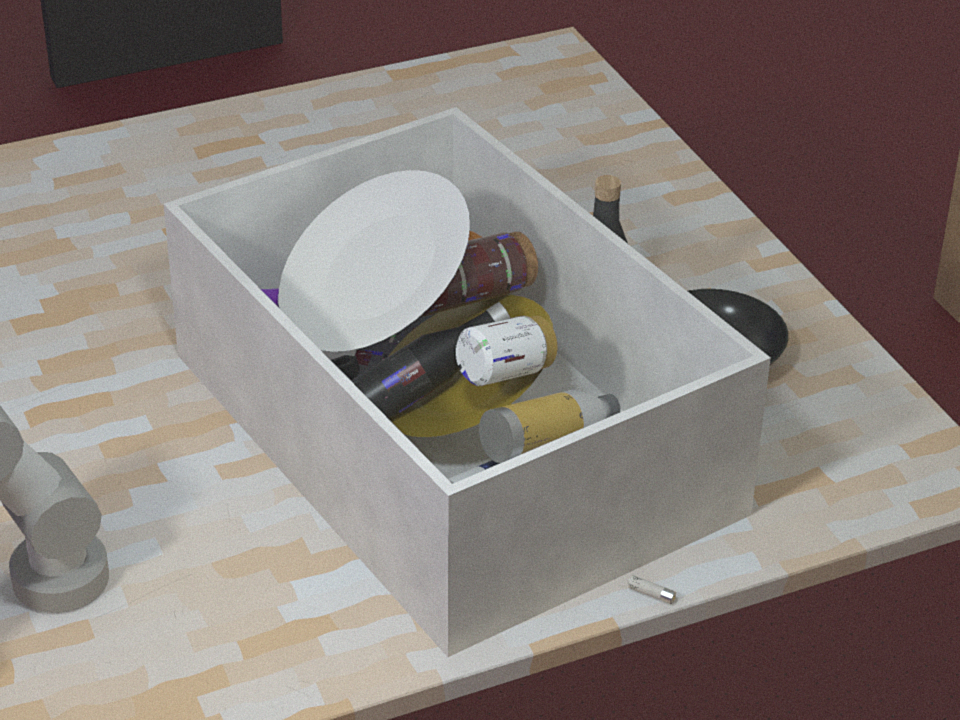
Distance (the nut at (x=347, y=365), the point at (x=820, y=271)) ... 155 cm
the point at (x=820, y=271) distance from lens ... 380 cm
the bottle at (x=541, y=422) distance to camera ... 225 cm
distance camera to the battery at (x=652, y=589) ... 221 cm
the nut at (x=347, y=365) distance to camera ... 246 cm
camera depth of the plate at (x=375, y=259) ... 240 cm
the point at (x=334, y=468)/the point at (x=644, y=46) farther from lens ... the point at (x=644, y=46)
